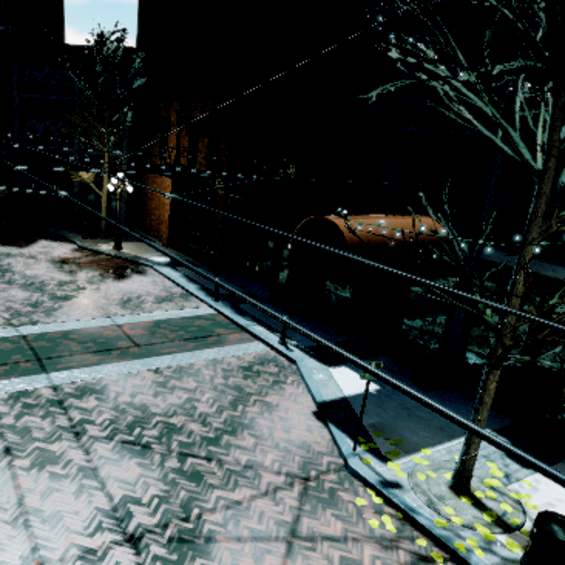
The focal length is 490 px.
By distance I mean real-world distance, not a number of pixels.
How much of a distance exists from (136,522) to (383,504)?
14.0ft

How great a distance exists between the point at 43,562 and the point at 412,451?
716 centimetres

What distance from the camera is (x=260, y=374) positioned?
42.5ft

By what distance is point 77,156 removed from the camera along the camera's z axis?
2700cm

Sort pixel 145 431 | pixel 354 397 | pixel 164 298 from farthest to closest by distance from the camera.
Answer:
pixel 164 298, pixel 354 397, pixel 145 431

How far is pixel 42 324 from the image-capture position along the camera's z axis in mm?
13710

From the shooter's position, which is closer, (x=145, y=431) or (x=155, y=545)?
(x=155, y=545)

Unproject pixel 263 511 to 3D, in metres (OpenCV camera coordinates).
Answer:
(-0.37, 3.79, 8.15)

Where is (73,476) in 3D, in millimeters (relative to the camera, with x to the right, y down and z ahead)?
(-3634, 3372, 8006)

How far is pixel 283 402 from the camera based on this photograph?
1175cm

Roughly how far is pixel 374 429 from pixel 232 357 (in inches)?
173

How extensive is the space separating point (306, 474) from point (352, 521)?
1225 mm

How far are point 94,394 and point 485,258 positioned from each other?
945 centimetres

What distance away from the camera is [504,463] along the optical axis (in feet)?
34.8

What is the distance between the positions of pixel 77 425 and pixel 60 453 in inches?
36.6

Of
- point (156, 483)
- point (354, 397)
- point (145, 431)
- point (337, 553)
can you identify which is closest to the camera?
point (337, 553)

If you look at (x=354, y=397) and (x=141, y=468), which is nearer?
(x=141, y=468)

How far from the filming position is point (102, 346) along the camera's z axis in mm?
12980

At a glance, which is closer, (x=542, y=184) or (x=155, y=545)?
(x=155, y=545)

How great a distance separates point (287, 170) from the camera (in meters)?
17.5

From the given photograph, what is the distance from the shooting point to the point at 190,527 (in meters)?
7.49

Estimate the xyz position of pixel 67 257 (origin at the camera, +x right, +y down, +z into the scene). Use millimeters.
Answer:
(-9837, -1140, 21149)

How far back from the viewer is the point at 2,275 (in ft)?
57.3
